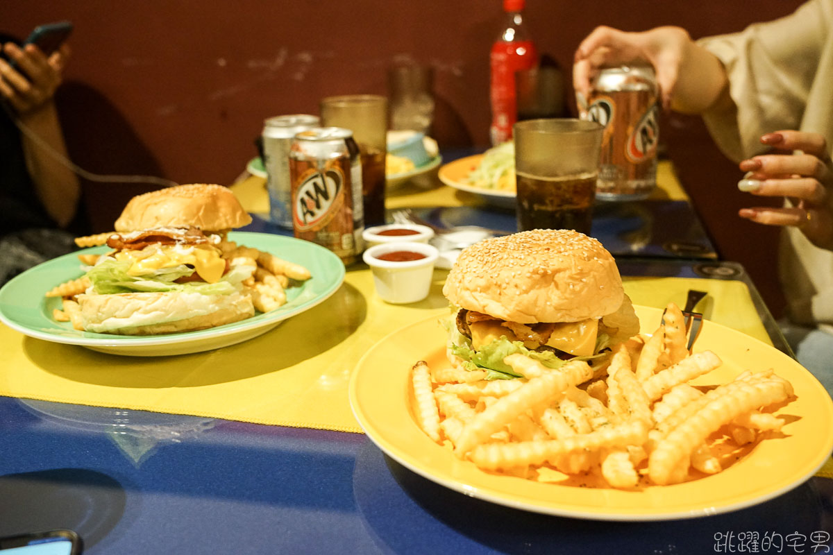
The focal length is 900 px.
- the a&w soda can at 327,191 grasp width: 5.9 centimeters
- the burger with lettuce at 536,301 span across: 11.3 centimeters
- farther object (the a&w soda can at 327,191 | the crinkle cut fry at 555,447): the a&w soda can
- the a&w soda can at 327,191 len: 12.0 centimeters
